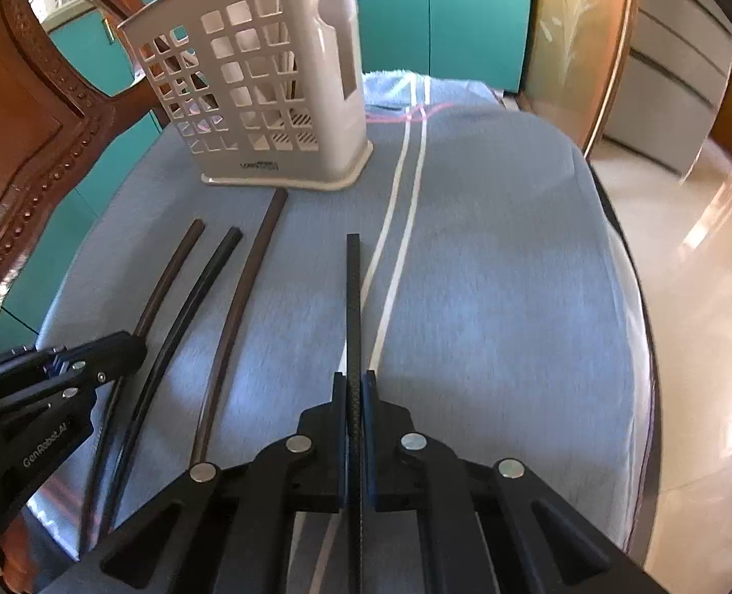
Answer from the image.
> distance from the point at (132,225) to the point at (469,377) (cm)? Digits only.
25.5
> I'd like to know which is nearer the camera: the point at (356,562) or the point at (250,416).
point at (356,562)
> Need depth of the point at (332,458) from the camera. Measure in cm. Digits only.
7.6
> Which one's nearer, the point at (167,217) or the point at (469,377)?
point at (469,377)
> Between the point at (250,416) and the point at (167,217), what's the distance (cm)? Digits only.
17.1
